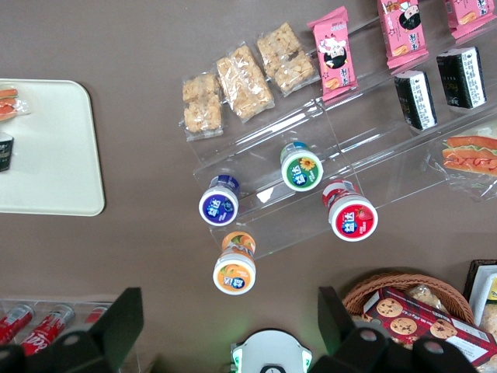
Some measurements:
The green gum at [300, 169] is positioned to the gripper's right.
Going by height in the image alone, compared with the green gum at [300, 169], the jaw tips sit lower.
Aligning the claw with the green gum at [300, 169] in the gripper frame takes 74 mm right and 45 mm up.
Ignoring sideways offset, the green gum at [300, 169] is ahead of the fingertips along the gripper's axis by 258 mm.
